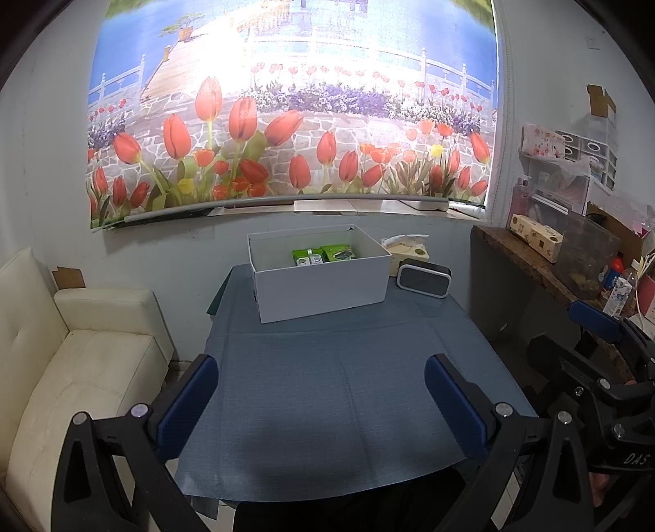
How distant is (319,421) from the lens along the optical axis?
0.319 m

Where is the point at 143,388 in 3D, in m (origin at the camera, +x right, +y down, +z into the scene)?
(-0.609, 0.359, 0.643)

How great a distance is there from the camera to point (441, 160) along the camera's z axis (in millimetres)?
711

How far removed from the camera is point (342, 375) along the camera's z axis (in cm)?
39.4

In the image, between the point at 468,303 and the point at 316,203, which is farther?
the point at 468,303

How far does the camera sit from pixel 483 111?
61.0 centimetres

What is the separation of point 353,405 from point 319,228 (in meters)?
0.446

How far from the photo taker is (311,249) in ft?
2.183

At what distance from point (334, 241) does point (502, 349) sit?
4.102ft

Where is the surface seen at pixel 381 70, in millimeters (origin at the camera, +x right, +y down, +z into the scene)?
(168, -604, 512)

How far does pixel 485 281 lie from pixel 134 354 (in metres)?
1.447

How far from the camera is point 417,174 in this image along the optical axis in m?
0.728

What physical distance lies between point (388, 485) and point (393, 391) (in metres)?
0.157

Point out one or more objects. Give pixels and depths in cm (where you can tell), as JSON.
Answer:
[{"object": "blue-covered table", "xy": [328, 393], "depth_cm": 36.2}, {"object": "white open box", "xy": [324, 293], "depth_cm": 50.3}, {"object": "cluttered stone counter", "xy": [535, 264], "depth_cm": 54.8}, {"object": "cream sofa", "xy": [74, 368]}]

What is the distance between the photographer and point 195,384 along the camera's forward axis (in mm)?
83

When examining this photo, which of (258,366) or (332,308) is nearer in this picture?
(258,366)

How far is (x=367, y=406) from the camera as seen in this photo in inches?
13.44

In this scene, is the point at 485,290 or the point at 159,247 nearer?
the point at 159,247
